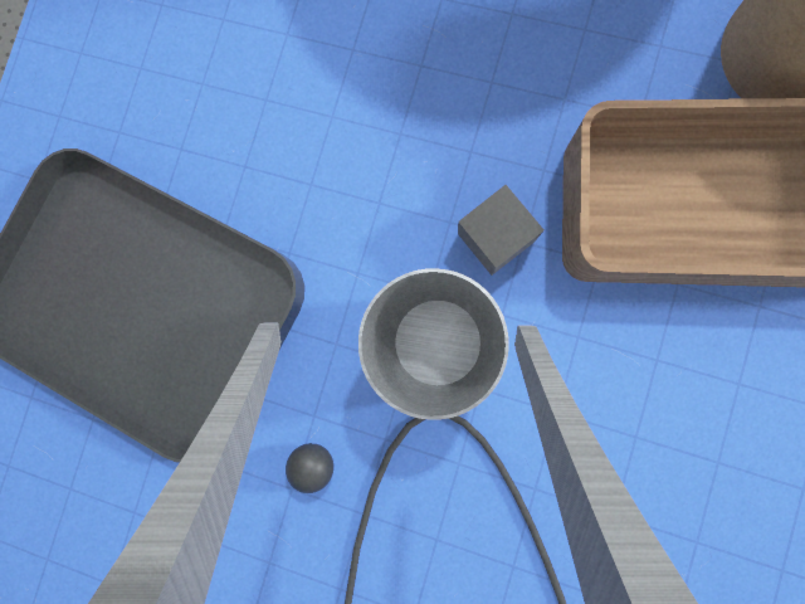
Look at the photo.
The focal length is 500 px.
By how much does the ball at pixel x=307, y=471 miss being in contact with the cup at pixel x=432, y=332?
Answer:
About 6 cm
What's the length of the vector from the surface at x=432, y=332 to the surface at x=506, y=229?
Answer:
About 8 cm
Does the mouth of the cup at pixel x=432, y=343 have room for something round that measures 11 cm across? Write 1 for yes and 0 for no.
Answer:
0
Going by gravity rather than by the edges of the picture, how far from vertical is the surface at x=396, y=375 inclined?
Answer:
About 9 deg
